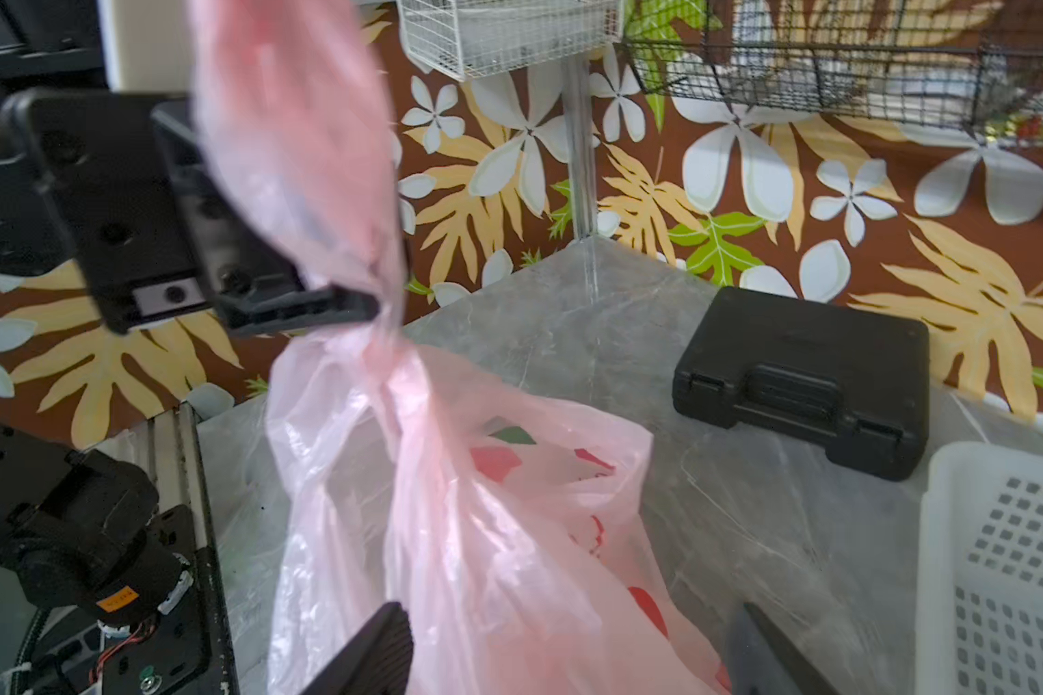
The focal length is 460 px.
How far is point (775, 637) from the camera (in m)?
0.081
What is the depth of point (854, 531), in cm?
40.9
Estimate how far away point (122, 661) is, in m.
0.387
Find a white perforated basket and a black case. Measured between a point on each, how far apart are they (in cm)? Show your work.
White perforated basket: at (492, 14), depth ≈ 53.7 cm
Black case: at (811, 370), depth ≈ 47.1 cm
Gap in the image plane ≈ 51.3 cm
Depth gap = 53.7 − 47.1 = 6.6 cm
Distance = √(gap in the image plane² + depth gap²) = √(51.3² + 6.6²) = 51.7 cm
